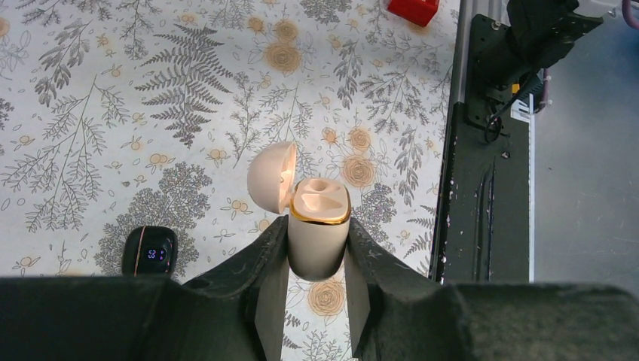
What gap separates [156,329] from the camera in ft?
0.12

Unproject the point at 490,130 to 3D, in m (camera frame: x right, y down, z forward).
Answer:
(0.235, -0.074, 0.446)

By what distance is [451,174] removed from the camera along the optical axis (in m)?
0.42

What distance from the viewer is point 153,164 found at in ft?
1.09

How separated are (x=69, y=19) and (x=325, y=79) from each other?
29.2cm

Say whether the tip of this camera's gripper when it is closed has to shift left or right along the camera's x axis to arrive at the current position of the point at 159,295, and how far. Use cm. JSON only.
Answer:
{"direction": "left", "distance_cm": 1.6}

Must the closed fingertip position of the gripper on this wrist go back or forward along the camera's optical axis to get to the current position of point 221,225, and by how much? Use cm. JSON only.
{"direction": "forward", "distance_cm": 18.4}

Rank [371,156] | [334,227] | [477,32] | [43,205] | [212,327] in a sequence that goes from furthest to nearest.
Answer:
[477,32] > [371,156] > [43,205] > [334,227] > [212,327]

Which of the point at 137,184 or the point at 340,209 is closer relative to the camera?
the point at 340,209

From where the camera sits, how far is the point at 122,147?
1.082ft

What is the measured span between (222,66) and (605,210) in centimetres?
56.7

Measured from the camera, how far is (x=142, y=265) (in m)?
0.29

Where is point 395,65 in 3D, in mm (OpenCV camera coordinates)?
(104, -165, 448)

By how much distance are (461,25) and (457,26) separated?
0.01 metres

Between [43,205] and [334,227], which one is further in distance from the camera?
[43,205]

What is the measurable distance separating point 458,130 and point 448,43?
0.483 feet

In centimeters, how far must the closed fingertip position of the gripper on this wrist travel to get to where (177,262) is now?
22.2

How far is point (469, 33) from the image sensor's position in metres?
0.50

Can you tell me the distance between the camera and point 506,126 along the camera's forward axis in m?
0.46

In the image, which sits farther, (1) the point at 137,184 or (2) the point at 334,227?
(1) the point at 137,184

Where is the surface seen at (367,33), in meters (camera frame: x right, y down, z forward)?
(0.065, -0.211, 0.451)

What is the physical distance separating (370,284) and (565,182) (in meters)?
0.52

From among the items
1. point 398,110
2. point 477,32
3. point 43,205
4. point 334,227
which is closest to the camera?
point 334,227

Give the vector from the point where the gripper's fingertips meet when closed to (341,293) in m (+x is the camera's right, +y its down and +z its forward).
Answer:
(0.024, 0.098, 0.195)

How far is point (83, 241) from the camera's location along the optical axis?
0.979ft

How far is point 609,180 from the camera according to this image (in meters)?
0.49

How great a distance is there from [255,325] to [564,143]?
0.57 meters
